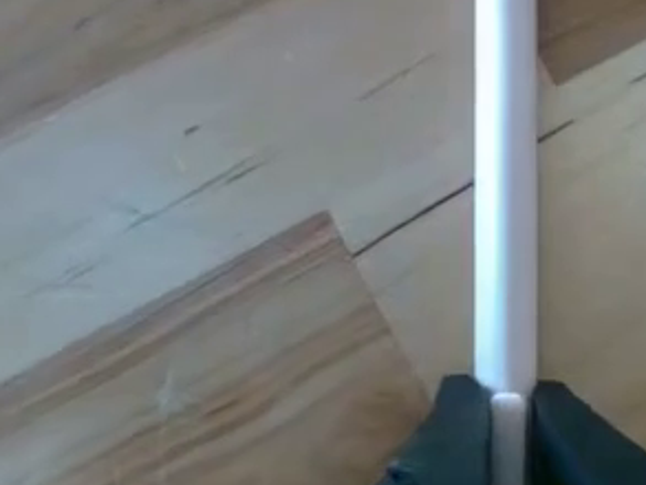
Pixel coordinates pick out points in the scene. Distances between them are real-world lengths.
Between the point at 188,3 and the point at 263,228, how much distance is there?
0.032 m

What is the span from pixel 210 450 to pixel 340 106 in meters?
0.051

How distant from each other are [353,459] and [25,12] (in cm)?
7.6

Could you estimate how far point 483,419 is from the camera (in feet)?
0.283

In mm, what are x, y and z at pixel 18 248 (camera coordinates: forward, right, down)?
(107, -41, 1)

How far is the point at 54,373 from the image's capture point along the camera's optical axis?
0.351 ft

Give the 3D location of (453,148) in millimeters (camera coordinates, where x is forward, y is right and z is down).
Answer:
(98, 18, -13)

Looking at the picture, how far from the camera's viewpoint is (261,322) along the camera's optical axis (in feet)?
0.334

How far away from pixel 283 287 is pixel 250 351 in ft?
0.033

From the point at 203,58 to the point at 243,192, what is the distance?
19 millimetres

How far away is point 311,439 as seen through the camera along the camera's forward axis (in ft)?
0.332

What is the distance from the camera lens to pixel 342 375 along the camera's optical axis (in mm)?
100

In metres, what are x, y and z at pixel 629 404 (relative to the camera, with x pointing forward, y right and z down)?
(0.094, 0.043, 0.023)

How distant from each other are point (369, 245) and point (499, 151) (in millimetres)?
22

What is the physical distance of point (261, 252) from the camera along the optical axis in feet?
0.333

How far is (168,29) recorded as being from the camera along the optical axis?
0.103 metres

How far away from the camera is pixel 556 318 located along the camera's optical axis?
0.314 ft

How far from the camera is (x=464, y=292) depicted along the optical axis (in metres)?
0.098
